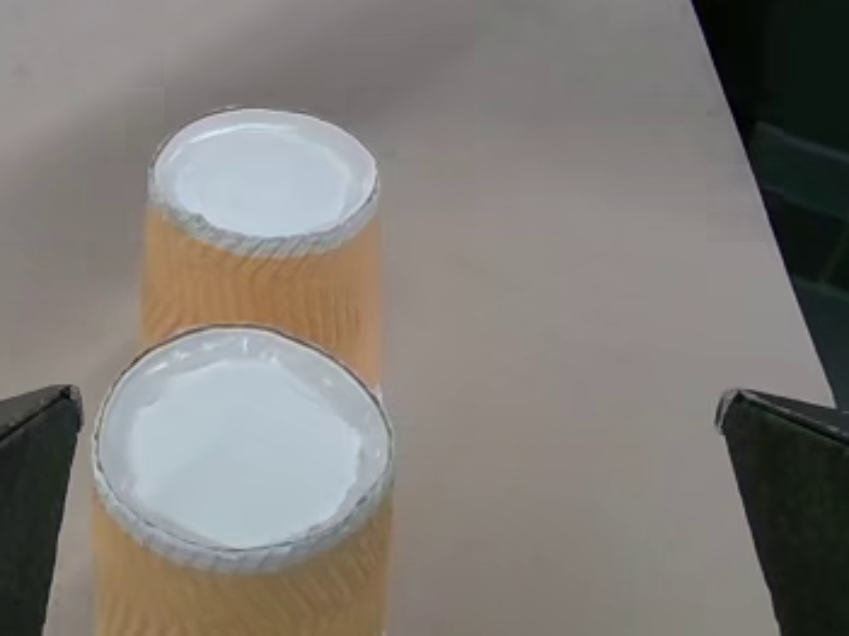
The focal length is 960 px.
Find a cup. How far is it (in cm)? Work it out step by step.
Position in the image: (240, 443)
Opposite edges: (95, 563), (388, 563)
Apparent size = 388 − 95 = 293 px
True size ≈ 5.2 cm
Distance from the camera = focal length × true size ÷ apparent size = 960 × 5.2 ÷ 293 = 17.0 cm
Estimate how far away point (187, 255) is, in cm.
20.6
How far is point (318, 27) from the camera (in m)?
0.421
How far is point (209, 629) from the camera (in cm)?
15.8
